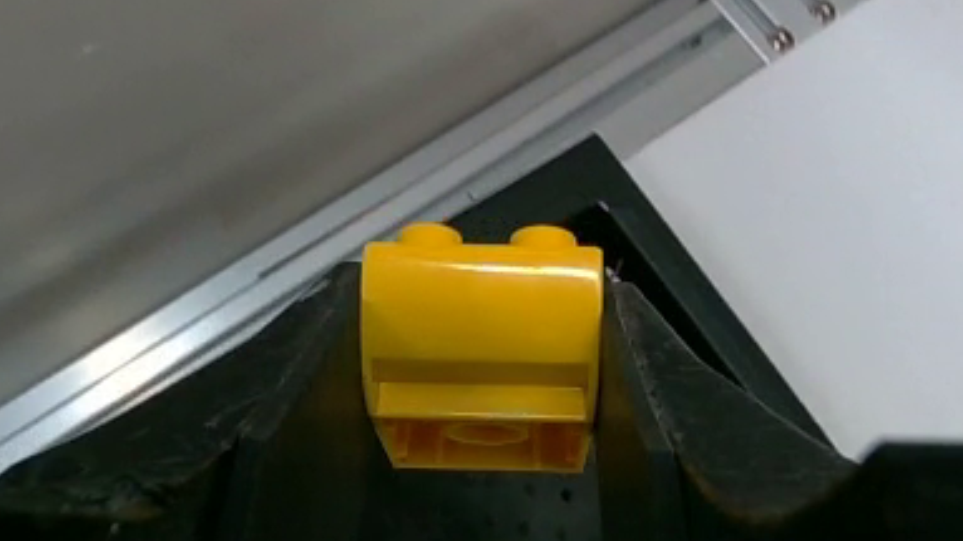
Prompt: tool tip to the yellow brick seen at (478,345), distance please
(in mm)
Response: 18 mm

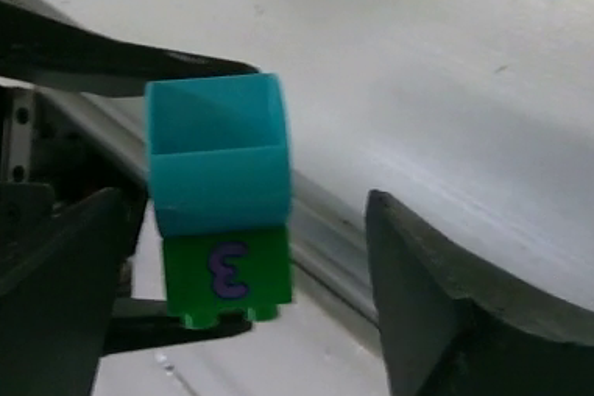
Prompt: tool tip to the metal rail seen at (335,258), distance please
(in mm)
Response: 240 mm

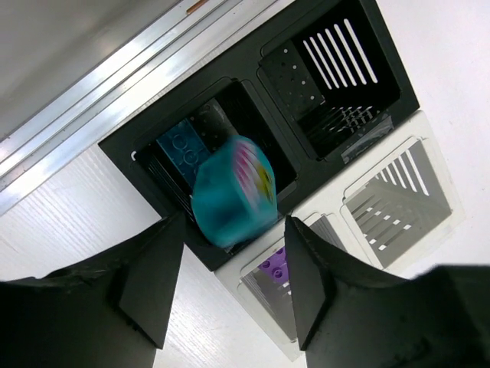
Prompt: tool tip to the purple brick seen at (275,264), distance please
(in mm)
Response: 122 mm

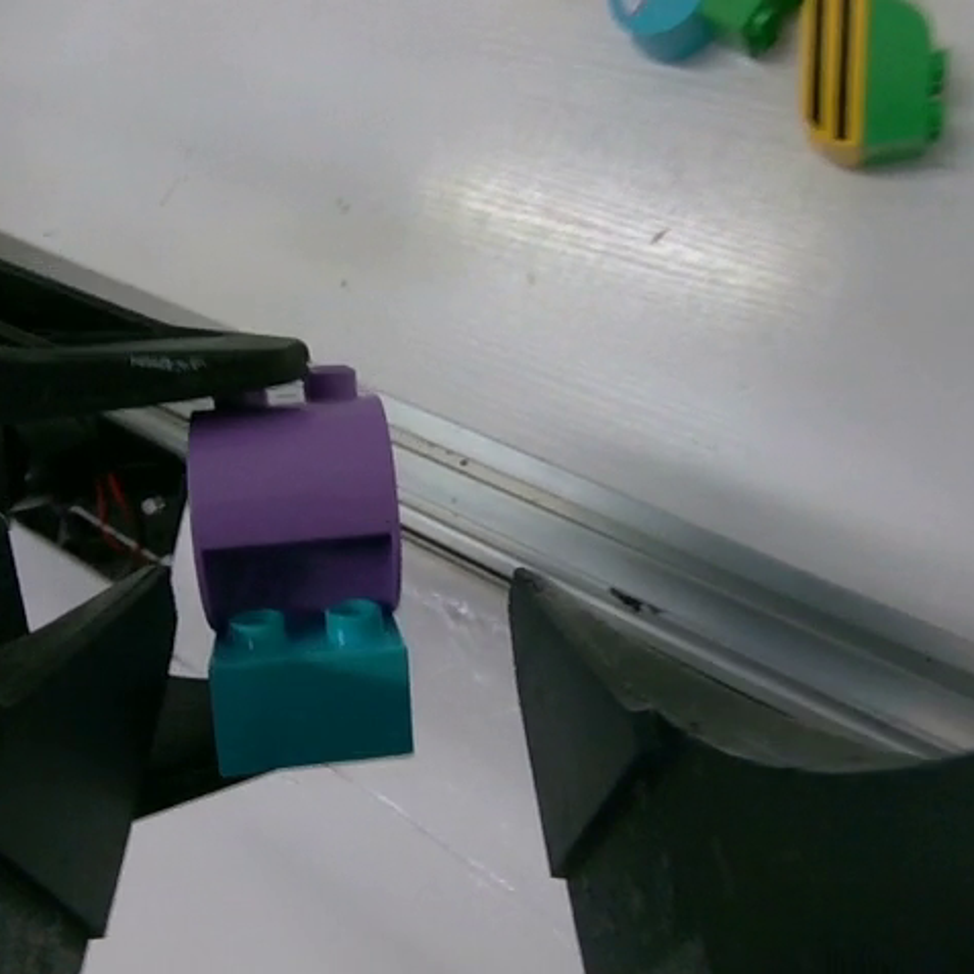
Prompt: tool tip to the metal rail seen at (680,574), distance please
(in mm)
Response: 250 mm

